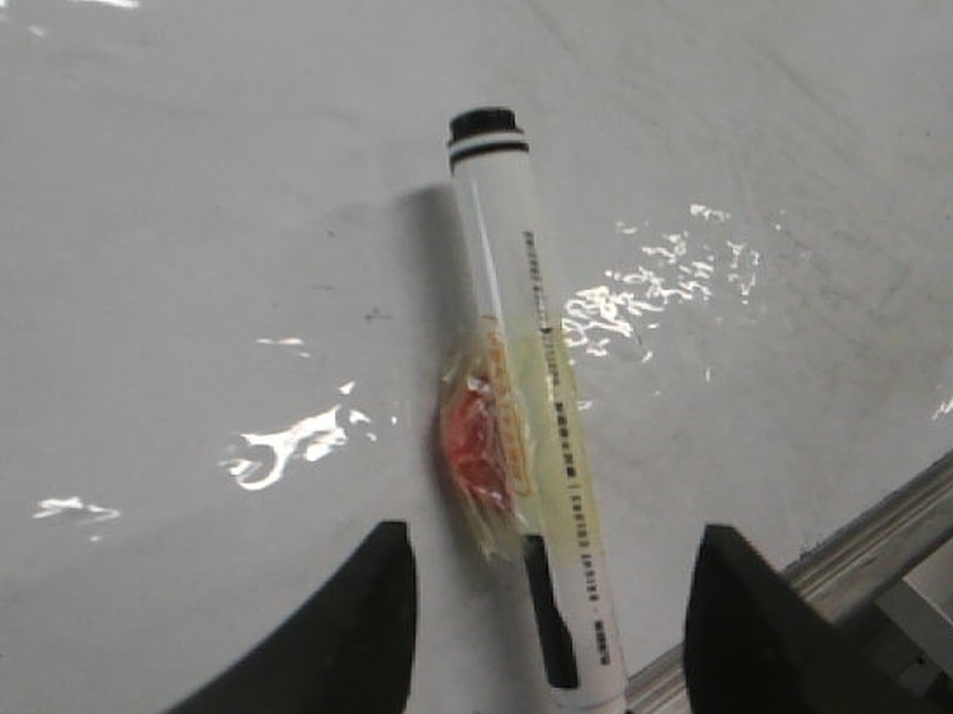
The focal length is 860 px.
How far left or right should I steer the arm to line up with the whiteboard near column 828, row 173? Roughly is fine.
82 mm to the right

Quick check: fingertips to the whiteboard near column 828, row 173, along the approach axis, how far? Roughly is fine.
159 mm

